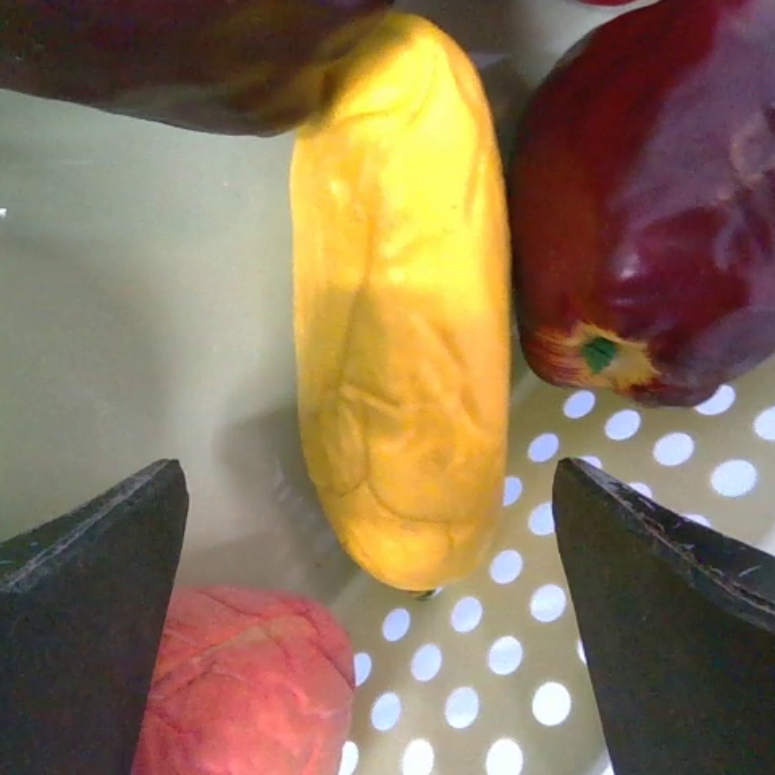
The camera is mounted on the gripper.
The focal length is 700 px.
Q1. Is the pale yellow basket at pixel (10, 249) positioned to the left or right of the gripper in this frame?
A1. I'd say left.

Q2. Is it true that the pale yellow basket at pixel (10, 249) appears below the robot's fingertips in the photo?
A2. No.

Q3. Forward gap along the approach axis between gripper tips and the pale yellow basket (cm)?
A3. It's 2.8 cm.

